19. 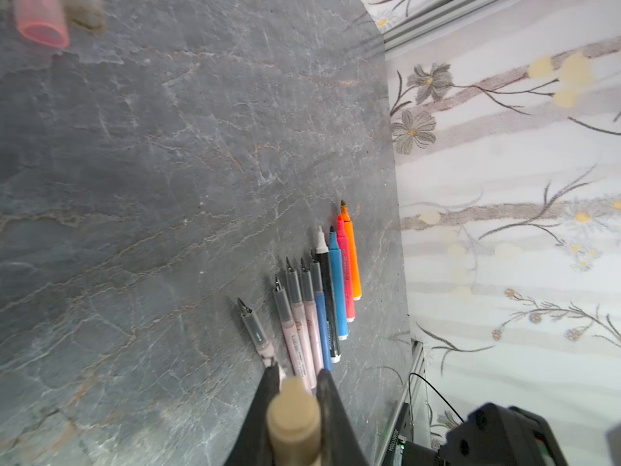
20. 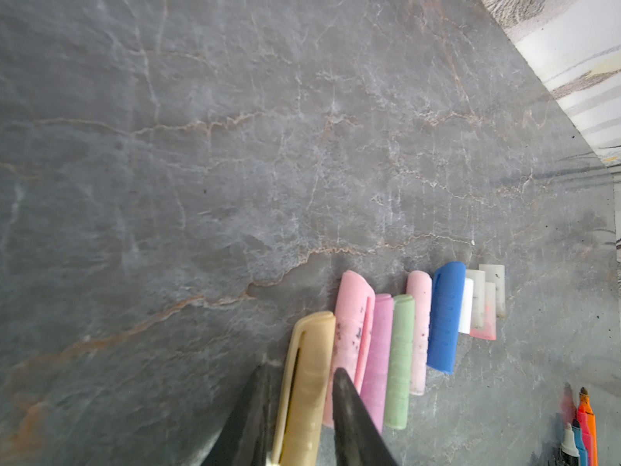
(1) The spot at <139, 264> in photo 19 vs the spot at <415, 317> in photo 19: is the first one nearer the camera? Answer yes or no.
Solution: yes
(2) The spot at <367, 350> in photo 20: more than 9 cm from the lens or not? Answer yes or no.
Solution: yes
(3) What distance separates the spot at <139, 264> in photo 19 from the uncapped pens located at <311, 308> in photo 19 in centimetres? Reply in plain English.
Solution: The distance from the spot at <139, 264> in photo 19 to the uncapped pens located at <311, 308> in photo 19 is 16.1 cm.
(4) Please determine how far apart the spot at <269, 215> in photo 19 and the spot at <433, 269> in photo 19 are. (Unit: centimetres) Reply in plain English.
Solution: distance from the spot at <269, 215> in photo 19 to the spot at <433, 269> in photo 19 is roughly 58.1 cm
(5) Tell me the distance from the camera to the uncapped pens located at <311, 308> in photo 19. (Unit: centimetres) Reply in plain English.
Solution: The z-distance from the camera to the uncapped pens located at <311, 308> in photo 19 is 25.4 cm.
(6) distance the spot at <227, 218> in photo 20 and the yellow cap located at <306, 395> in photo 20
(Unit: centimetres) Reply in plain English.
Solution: The yellow cap located at <306, 395> in photo 20 lies at a distance from the spot at <227, 218> in photo 20 of about 6.9 cm.
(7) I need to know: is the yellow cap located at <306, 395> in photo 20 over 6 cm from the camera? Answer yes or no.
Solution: yes
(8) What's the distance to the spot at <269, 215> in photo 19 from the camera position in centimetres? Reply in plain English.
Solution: The camera sees the spot at <269, 215> in photo 19 at a depth of 22.2 cm.
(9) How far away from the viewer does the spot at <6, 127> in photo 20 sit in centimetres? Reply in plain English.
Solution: Along the camera's viewing axis, the spot at <6, 127> in photo 20 is 6.2 cm out.
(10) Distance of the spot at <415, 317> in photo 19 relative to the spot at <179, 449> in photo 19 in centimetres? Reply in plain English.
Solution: Measured in 3D, the distance from the spot at <179, 449> in photo 19 to the spot at <415, 317> in photo 19 is 68.1 cm.
